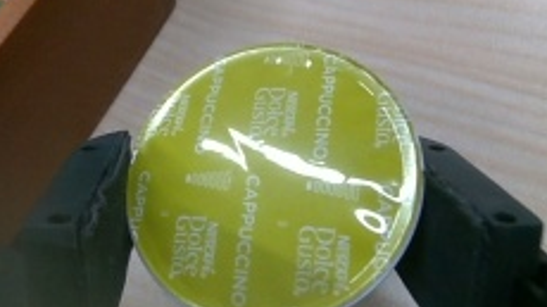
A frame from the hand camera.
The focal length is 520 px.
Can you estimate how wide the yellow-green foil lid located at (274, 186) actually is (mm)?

48 millimeters

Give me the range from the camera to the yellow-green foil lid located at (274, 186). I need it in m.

0.083 meters

